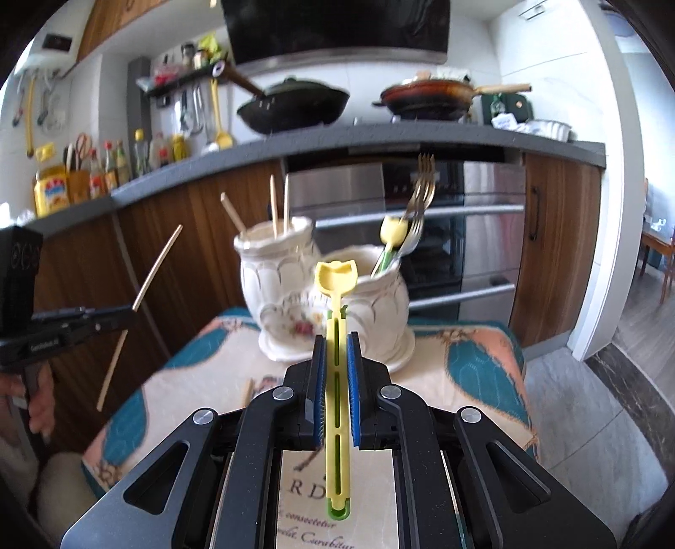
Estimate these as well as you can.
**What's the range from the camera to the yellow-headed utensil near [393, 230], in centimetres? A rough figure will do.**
24cm.

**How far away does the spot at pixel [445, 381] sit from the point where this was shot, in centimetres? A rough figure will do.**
Estimated at 23cm.

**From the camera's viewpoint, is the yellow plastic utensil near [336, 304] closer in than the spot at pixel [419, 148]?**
Yes

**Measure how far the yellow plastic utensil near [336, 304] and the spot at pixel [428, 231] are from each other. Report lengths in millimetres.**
About 478mm apart.

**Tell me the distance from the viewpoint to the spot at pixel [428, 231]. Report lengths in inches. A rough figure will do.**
22in, roughly.

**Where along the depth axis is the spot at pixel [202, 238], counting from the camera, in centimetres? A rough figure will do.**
53cm.

